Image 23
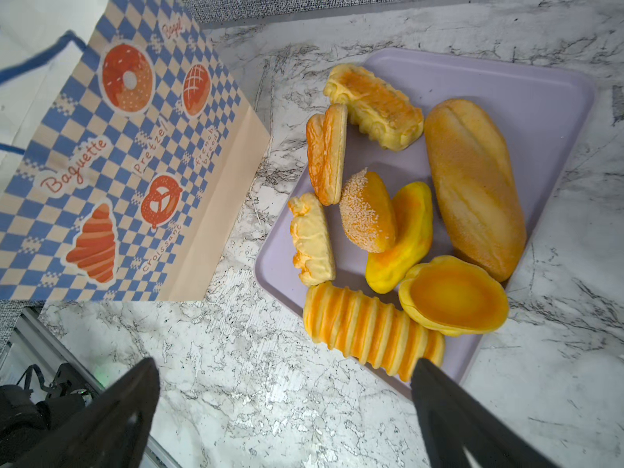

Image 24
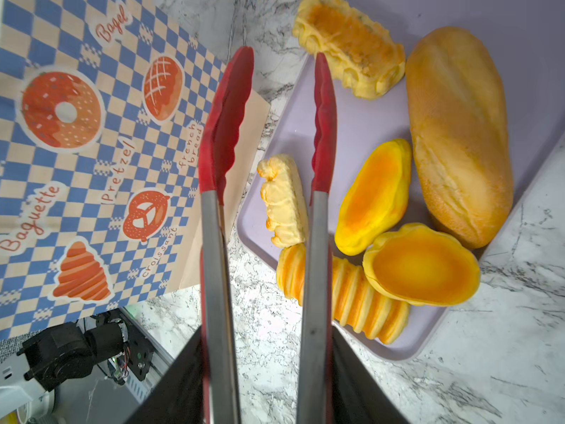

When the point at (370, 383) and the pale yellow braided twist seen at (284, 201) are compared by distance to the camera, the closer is the point at (370, 383).
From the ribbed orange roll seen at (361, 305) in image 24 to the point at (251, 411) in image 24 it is 0.248m.
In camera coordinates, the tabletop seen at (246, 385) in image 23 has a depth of 0.348m.
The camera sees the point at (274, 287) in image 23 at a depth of 0.366m.
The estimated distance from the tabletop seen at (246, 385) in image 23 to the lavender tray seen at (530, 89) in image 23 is 0.492m.
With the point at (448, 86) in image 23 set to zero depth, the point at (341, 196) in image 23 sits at -0.060m.
